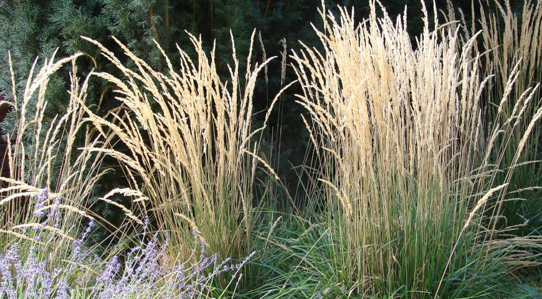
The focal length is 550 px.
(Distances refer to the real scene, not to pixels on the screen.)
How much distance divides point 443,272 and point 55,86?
2.45 metres

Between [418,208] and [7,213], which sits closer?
[418,208]

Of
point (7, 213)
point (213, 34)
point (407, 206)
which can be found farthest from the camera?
point (213, 34)

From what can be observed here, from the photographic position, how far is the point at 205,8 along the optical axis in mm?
3561

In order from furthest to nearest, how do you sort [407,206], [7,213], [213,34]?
[213,34], [7,213], [407,206]

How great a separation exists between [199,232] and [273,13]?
2246 millimetres

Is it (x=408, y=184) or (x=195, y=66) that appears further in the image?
(x=195, y=66)

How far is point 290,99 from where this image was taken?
444cm

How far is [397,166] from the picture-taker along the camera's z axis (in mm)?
2412

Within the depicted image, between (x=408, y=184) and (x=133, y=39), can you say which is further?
(x=133, y=39)

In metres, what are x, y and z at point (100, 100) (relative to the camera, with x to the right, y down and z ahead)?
(-1.00, -0.29, 3.23)

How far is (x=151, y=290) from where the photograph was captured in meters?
2.61

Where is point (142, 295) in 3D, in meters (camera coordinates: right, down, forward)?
(-0.56, 0.64, 2.40)

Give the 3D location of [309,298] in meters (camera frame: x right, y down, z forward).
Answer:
(0.18, 0.68, 2.49)

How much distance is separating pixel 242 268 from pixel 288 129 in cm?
183

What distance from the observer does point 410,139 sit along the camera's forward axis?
2438 mm

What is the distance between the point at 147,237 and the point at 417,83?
1.83 m

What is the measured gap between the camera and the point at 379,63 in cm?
229

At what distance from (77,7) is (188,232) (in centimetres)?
173

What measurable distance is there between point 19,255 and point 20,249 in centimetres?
5

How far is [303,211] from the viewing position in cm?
336

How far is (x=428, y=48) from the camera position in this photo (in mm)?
2393

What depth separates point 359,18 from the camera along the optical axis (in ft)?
16.6
